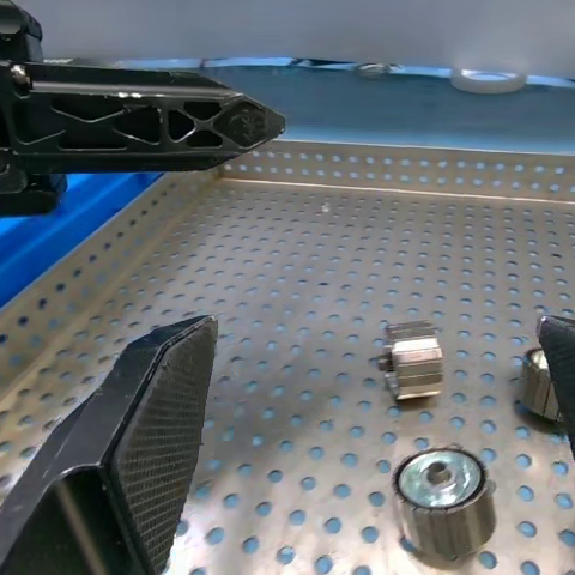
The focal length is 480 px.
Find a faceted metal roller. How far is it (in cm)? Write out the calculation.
Pixel: (410, 362)
Edges: (406, 322), (415, 397)
Size in pixels = sqrt((415 - 406)^2 + (397 - 322)^2) = 76 px
Actual size: about 3.6 cm
Depth = focal length * actual size / size in pixels = 480 * 3.6 / 76 = 22.7 cm
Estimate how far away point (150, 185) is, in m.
0.380
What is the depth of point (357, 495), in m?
0.201
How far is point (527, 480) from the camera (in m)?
0.201
